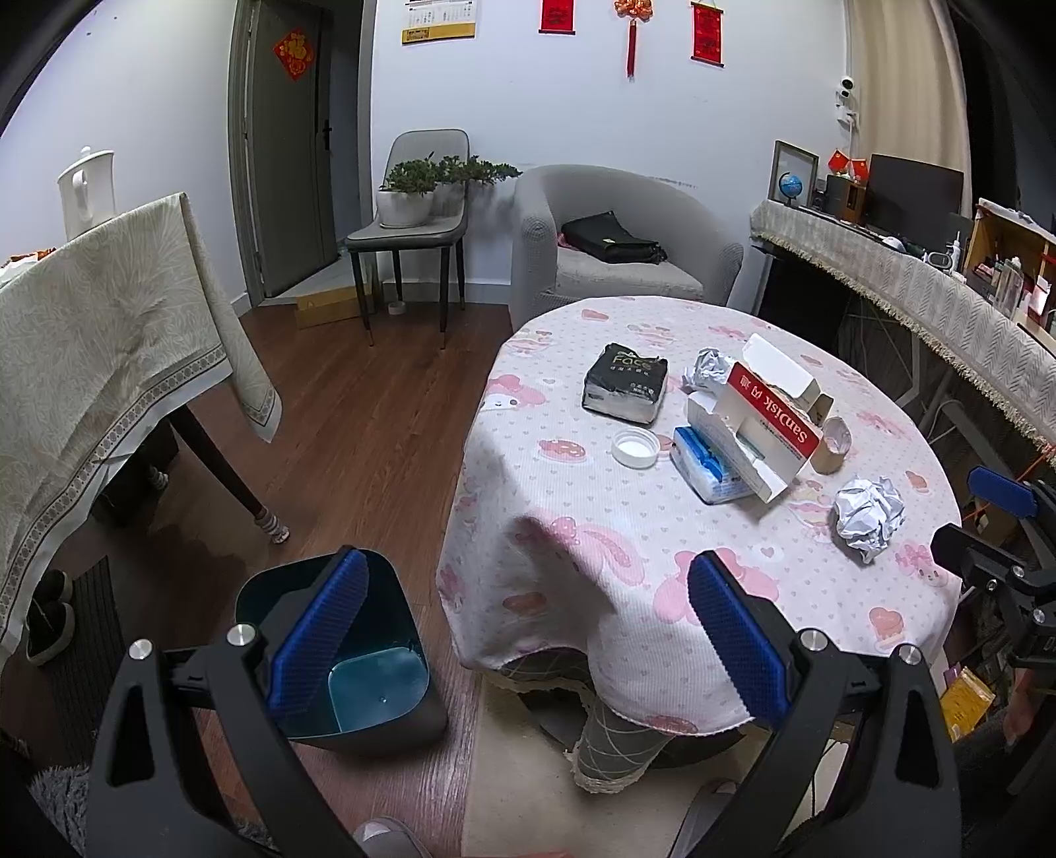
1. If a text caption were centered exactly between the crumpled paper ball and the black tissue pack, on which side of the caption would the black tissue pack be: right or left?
left
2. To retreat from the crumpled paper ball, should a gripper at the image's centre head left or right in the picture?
left
